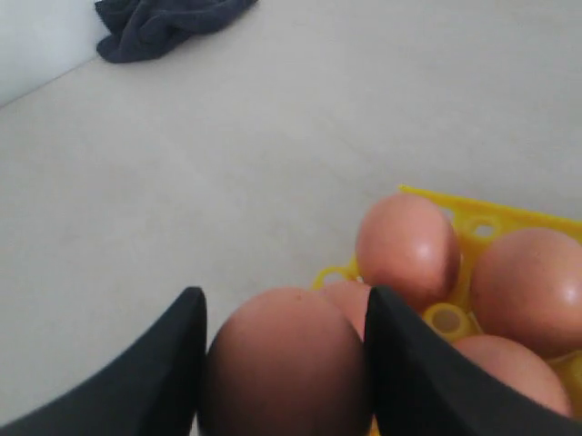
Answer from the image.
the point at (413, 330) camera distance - 9.3 cm
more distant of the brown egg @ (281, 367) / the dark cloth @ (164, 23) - the dark cloth
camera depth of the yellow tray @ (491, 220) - 21.8 cm
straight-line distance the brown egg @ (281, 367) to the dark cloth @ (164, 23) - 50.5 cm
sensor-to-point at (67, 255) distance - 32.7 cm
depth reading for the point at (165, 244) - 30.9 cm
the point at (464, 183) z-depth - 27.9 cm
